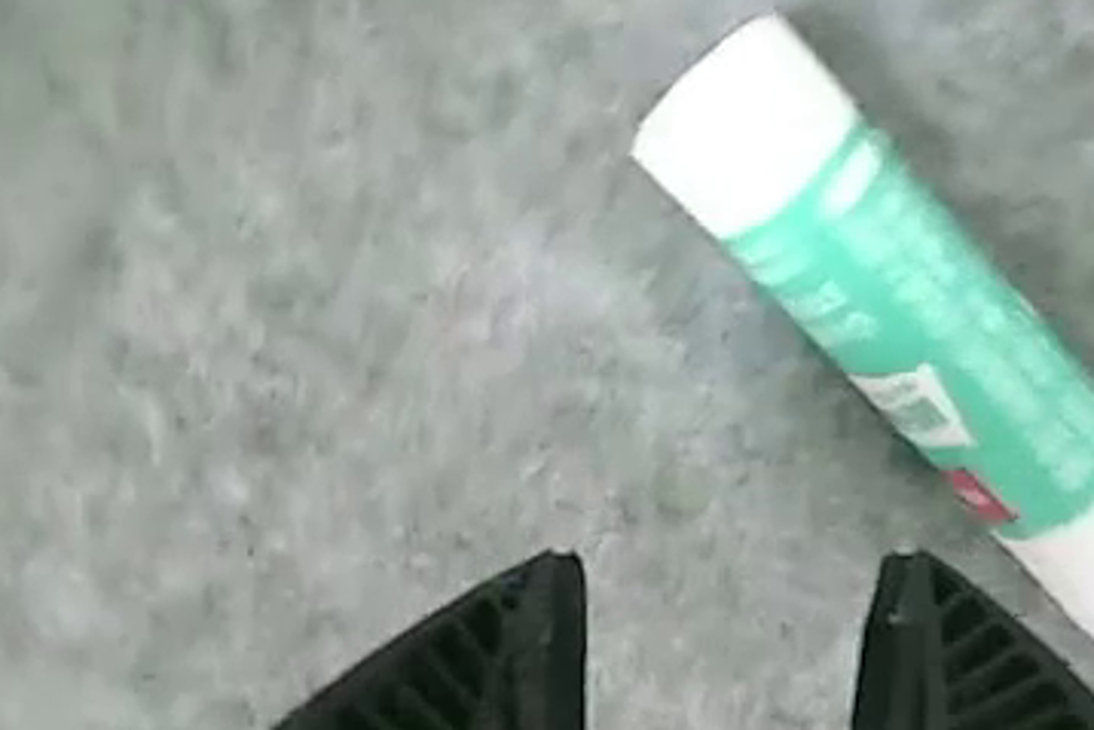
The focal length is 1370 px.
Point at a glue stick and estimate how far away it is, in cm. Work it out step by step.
Location: (933, 337)
Opposite edges: (881, 411), (1014, 284)
Size in pixels = sqrt((1014 - 881)^2 + (411 - 284)^2) = 184 px
Actual size ≈ 2.0 cm
Depth = focal length * actual size / size in pixels = 1370 * 2.0 / 184 = 14.9 cm
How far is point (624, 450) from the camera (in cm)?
16.4
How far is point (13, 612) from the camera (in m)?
0.164
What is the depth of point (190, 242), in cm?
15.3
